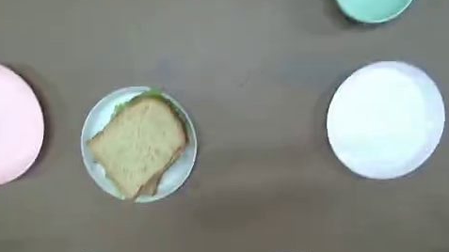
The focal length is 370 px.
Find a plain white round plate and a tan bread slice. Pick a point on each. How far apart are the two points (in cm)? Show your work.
Plain white round plate: at (386, 119), depth ~ 58.1 cm
Tan bread slice: at (141, 143), depth ~ 53.0 cm
Gap in the image plane ~ 38.3 cm
Depth gap = 58.1 - 53.0 = 5.1 cm
Distance = sqrt(gap in the image plane**2 + depth gap**2) = sqrt(38.3**2 + 5.1**2) = 38.6 cm
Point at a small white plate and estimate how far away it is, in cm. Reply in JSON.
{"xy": [174, 177], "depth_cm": 59.9}
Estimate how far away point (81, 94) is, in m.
0.59
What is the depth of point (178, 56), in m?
0.58
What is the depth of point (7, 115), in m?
0.59
